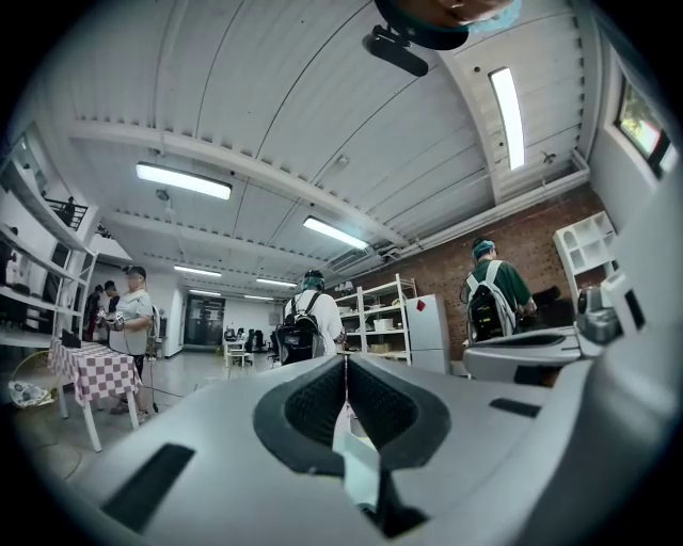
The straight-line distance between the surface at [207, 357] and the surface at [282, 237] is 438 cm.
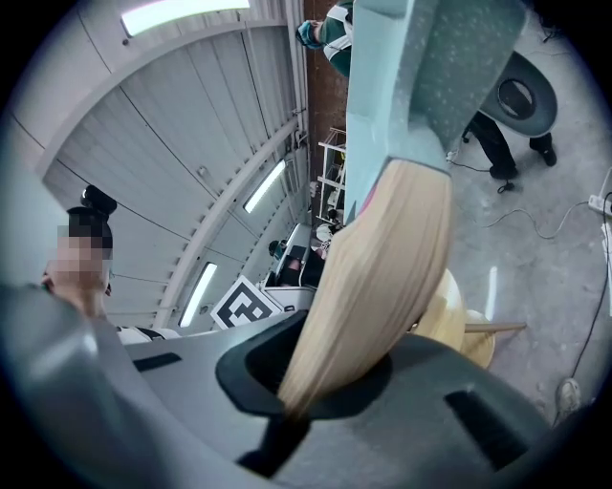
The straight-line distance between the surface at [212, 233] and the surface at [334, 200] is 311 cm.
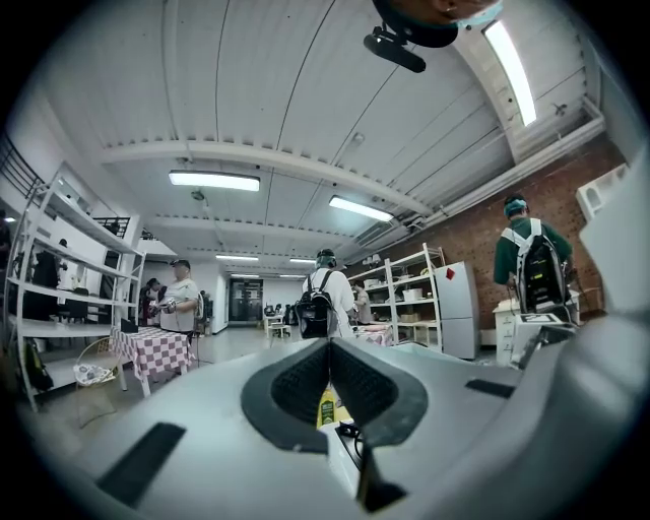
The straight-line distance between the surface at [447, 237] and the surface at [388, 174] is 181 cm.
